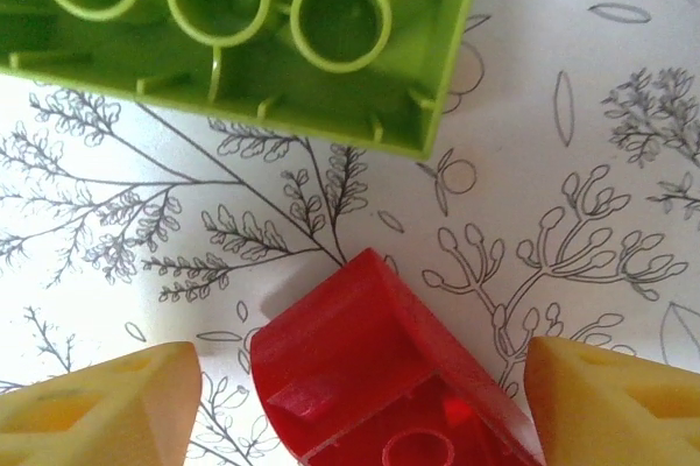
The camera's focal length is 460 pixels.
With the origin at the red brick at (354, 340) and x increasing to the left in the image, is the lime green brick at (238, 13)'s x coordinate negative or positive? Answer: Positive
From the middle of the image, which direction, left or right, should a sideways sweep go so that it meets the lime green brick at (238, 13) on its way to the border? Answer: Left
